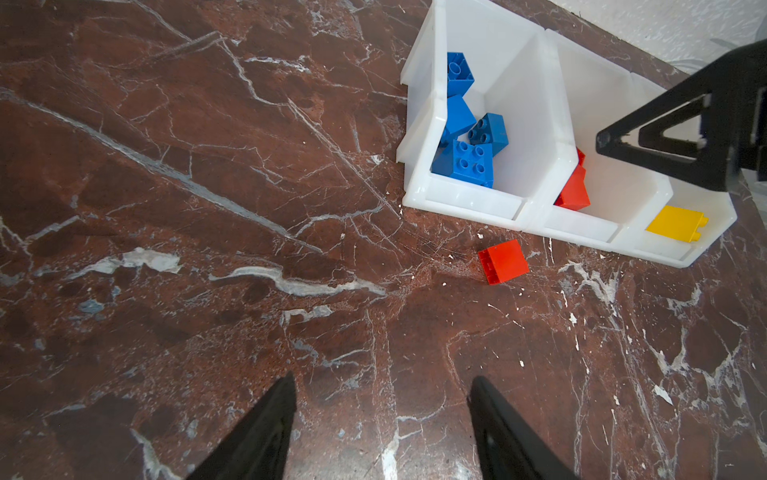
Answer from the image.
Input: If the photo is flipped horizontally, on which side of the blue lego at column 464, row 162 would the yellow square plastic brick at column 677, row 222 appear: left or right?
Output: left
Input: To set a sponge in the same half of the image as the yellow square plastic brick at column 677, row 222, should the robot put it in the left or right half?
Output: right
